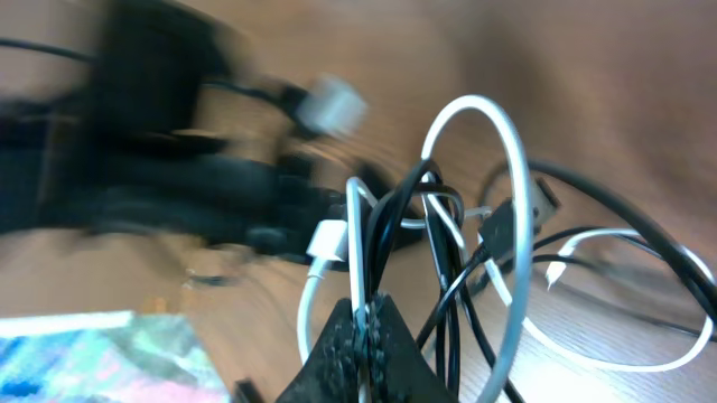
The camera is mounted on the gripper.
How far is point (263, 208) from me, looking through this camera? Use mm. about 218mm
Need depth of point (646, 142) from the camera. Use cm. about 24.9cm
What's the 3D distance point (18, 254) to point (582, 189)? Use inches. about 36.3in
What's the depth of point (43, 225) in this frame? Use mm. about 167mm
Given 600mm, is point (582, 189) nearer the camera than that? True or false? true
